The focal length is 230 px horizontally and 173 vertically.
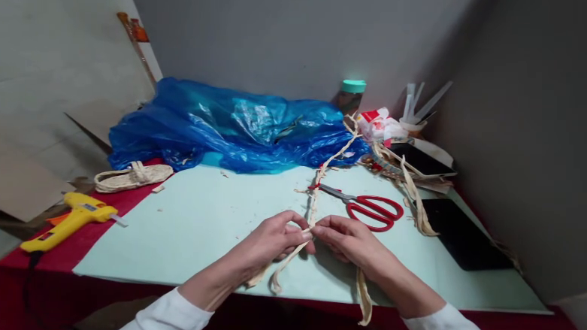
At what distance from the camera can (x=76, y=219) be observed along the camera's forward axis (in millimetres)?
342

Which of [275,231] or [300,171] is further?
[300,171]

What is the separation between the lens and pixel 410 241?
35.1cm

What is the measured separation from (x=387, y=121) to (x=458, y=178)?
23.6 cm

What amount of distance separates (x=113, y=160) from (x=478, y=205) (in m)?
0.699

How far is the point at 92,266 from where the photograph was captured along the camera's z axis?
11.66 inches

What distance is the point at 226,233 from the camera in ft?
1.172

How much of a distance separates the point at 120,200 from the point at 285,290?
342 mm

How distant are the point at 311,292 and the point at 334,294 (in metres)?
0.029

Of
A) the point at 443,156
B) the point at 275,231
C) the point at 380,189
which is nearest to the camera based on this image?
the point at 275,231

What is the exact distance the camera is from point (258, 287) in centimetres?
27.6

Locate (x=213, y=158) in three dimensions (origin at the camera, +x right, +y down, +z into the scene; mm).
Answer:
(-184, -18, 542)

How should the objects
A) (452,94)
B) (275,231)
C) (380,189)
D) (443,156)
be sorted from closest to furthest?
1. (275,231)
2. (380,189)
3. (443,156)
4. (452,94)

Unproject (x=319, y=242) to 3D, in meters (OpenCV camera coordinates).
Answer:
(0.038, 0.149, 0.331)

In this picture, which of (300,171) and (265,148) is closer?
(300,171)

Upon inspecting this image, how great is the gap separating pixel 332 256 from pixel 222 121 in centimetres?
44.9

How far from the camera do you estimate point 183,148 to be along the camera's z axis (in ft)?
1.732

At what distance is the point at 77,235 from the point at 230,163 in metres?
0.288

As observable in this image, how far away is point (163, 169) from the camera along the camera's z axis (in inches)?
18.74

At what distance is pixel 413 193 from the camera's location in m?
0.422

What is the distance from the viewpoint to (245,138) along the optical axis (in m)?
0.565

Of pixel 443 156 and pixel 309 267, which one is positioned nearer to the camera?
pixel 309 267

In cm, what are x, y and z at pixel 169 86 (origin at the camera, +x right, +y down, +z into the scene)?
(-32.0, -27.0, 62.7)
